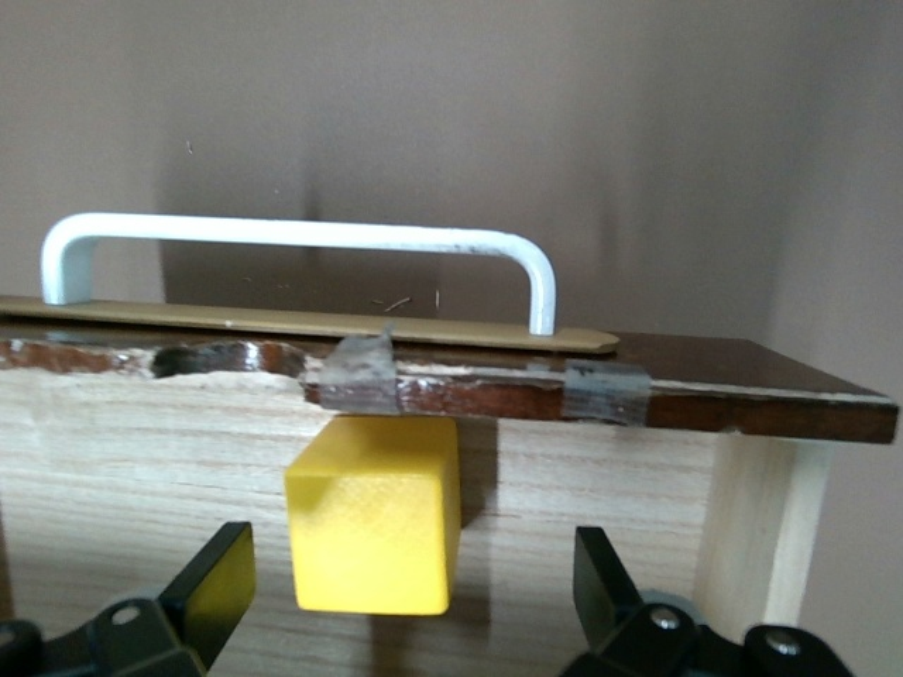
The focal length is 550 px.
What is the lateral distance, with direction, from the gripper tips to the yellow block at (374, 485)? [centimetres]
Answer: 1.4 centimetres left, roughly.
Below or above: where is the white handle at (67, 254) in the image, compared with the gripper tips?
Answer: In the image, the white handle at (67, 254) is above the gripper tips.
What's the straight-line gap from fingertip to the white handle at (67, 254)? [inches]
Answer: The gap is 5.8 inches.
